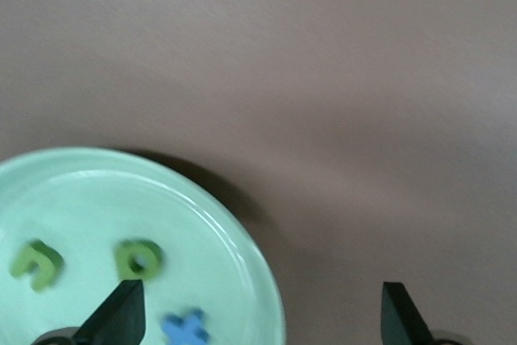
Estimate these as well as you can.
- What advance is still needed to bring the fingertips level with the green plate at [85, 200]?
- 7cm more.
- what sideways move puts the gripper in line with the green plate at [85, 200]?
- Close to 10cm to the left.
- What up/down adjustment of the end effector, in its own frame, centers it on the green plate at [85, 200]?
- Move 3cm up.
